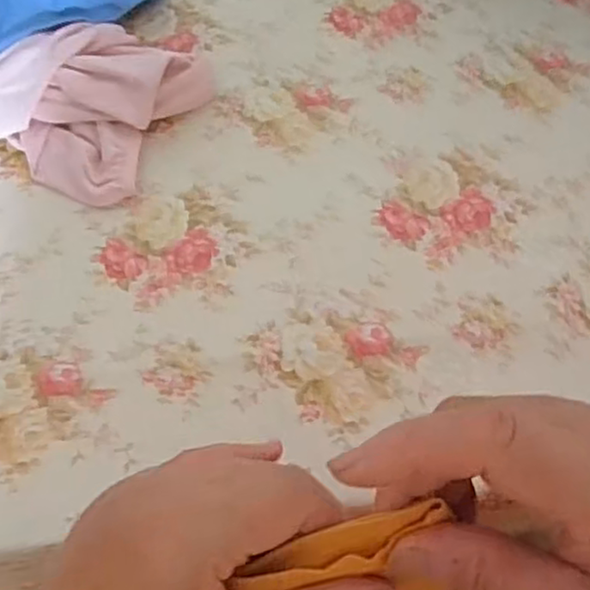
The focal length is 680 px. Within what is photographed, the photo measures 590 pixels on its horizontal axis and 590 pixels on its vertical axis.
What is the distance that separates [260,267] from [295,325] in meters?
0.049

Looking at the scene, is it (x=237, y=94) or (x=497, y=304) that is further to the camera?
(x=237, y=94)

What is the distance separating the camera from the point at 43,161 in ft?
1.640

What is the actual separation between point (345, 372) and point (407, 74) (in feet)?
0.826

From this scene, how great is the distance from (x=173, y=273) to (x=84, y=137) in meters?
0.133

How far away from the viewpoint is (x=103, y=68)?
0.496 m

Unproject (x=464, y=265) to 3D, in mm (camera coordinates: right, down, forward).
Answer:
(107, -19, 426)

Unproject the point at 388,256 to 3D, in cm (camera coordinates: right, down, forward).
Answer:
(6.1, -2.5, 43.7)

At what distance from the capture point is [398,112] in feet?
1.634

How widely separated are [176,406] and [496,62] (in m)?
0.354

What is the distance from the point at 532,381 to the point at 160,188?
280 millimetres

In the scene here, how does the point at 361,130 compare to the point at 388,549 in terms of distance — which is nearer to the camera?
the point at 388,549

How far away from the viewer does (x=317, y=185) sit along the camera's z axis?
18.61 inches

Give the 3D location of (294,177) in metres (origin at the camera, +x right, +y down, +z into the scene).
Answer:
(0.000, -0.083, 0.478)

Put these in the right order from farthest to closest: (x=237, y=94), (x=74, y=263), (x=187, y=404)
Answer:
(x=237, y=94)
(x=74, y=263)
(x=187, y=404)

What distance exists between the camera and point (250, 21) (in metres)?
0.569

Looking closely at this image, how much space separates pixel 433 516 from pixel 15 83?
0.445 meters

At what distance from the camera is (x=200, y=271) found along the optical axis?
447 millimetres

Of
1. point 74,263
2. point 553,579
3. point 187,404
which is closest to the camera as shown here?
point 553,579

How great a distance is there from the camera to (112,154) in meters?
0.491

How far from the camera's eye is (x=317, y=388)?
400 millimetres

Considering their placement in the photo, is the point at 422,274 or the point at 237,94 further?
the point at 237,94

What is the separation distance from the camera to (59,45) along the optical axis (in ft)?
1.673
